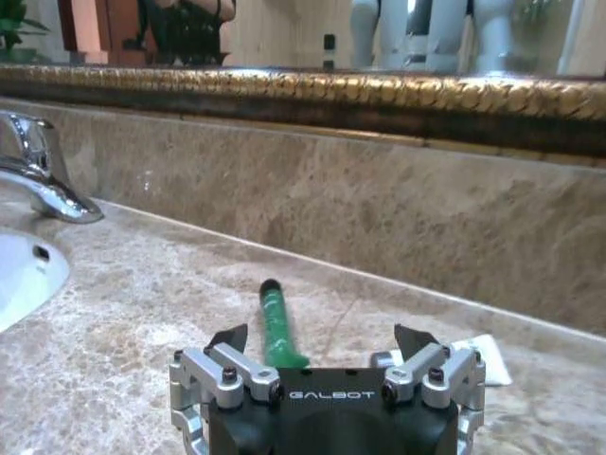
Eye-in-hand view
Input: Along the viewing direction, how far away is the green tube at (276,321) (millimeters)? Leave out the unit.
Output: 260
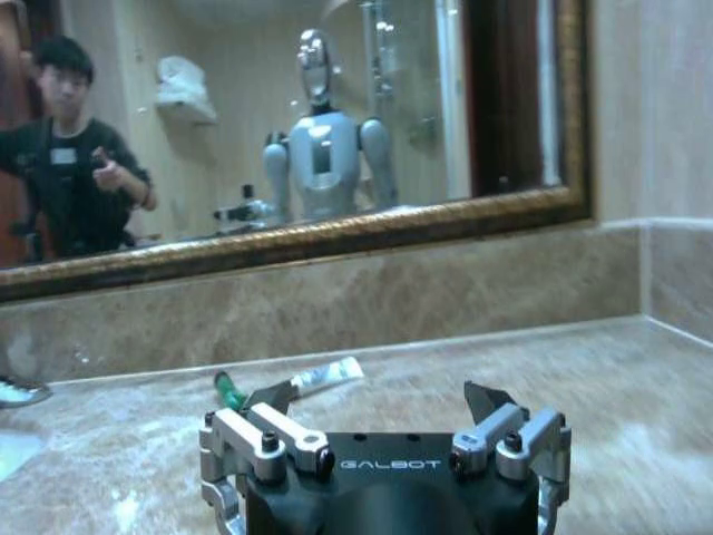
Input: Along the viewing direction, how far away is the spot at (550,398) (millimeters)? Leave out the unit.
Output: 419
